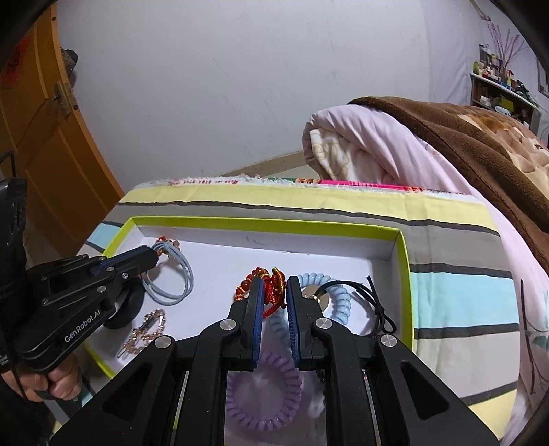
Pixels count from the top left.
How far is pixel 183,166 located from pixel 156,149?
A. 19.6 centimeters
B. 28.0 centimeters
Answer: A
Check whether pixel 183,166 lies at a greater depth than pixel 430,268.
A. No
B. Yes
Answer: B
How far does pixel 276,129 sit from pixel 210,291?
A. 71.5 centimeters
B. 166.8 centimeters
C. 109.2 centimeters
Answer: C
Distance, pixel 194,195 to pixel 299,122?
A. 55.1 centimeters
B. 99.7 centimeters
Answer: B
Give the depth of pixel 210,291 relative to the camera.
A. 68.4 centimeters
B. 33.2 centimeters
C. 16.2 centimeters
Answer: C
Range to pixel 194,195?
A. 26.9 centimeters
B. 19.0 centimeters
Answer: A
